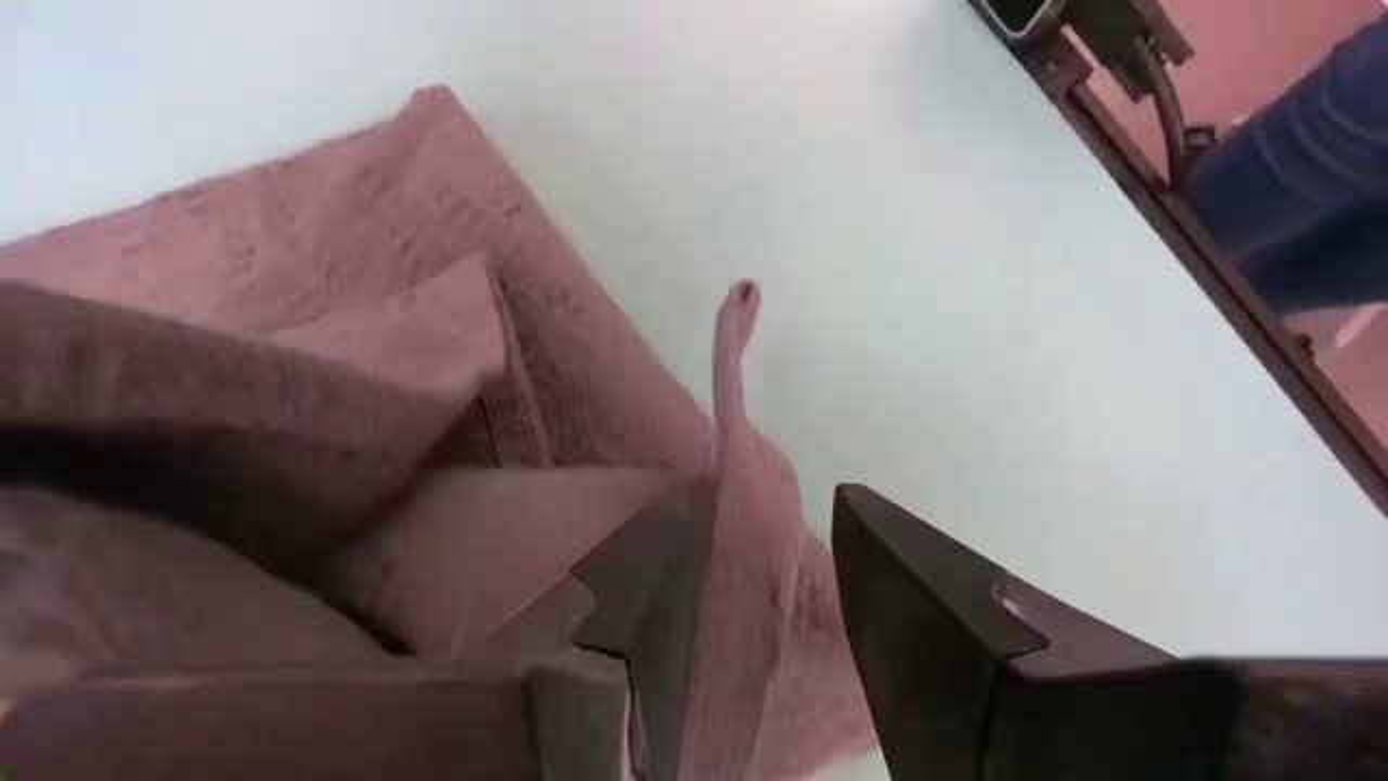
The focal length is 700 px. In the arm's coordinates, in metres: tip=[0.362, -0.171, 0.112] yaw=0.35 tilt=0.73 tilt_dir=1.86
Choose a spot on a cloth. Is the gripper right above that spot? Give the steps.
Cloth: pixel (283, 313)
Where the gripper would land: (720, 594)
Gap right in the picture ≈ -0.129 m
Gap up in the picture ≈ 0.076 m
Picture right, in the arm's axes = (cos(yaw), sin(yaw)) = (cos(0.35), sin(0.35)) = (0.939, 0.343)
Picture up, in the arm's axes = (-sin(yaw), cos(yaw)) = (-0.343, 0.939)
Move = gap right * picture right + gap up * picture up = -0.129 * (0.939, 0.343) + 0.076 * (-0.343, 0.939) = (-0.147, 0.027) m
Goal = tip + move = (0.362, -0.171) + (-0.147, 0.027) = (0.215, -0.144) m
Length of the move = sqrt((-0.147)^2 + 0.027^2) = 0.149 m
Lined up (within 0.02 m)? 0.149 >= 0.02, so no
